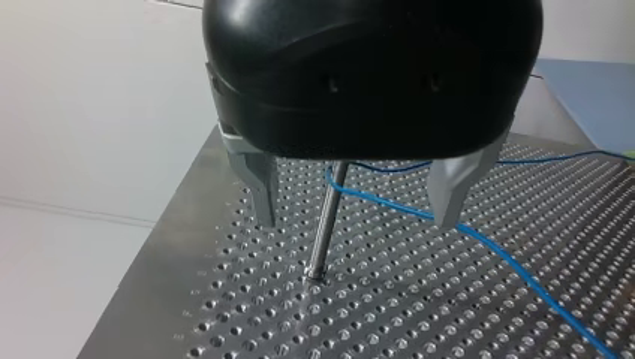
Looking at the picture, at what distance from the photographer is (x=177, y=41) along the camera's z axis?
114.7 centimetres

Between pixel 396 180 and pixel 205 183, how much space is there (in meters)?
0.221

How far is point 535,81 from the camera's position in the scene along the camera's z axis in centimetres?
117.6

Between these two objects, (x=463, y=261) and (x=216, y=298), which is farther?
(x=463, y=261)

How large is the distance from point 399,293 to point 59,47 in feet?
3.860

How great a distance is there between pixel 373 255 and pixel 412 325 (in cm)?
8.1

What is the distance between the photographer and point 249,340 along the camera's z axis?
11.27 inches

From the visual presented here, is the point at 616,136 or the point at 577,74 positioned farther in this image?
the point at 577,74

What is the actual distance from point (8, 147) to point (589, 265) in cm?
145.7

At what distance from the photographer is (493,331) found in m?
0.339

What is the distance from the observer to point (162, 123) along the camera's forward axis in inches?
49.54

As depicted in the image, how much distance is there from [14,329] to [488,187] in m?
1.042

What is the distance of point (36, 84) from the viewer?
121.2 cm

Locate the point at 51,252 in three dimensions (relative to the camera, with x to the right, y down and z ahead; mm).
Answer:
(-742, 160, 1250)

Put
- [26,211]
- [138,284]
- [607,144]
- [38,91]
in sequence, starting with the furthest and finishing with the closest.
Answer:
[26,211], [38,91], [607,144], [138,284]

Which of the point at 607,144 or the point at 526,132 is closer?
the point at 607,144

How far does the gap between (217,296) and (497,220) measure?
324mm

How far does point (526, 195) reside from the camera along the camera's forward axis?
1.881 feet

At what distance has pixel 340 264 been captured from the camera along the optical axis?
0.376m

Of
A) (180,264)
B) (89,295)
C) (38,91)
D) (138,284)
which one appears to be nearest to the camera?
(138,284)

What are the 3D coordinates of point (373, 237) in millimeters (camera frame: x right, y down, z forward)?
(47, 40, 419)

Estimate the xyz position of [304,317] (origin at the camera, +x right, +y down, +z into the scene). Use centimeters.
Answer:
(-1.2, 8.5, 31.2)

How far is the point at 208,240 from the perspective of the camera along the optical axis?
0.366 m
